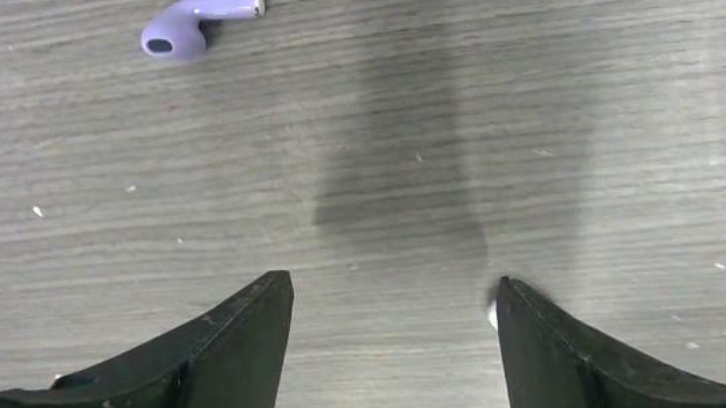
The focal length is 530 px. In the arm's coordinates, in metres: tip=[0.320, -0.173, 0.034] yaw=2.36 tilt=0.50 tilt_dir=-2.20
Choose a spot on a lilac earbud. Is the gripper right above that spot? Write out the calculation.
Lilac earbud: at (170, 37)
Going straight down, the gripper lands at: (397, 255)
Error right in the picture ≈ -0.057 m
Error up in the picture ≈ 0.066 m
Picture right, in the arm's axes = (cos(yaw), sin(yaw)) = (cos(2.36), sin(2.36)) = (-0.710, 0.704)
Picture up, in the arm's axes = (-sin(yaw), cos(yaw)) = (-0.704, -0.710)
Move = error right · picture right + error up · picture up = -0.057 · (-0.710, 0.704) + 0.066 · (-0.704, -0.710) = (-0.006, -0.087) m
Goal = tip + move = (0.320, -0.173) + (-0.006, -0.087) = (0.314, -0.260) m
Length of the move = √((-0.006)² + (-0.087)²) = 0.087 m
Lined up (within 0.02 m)? 0.087 ≥ 0.02, so no
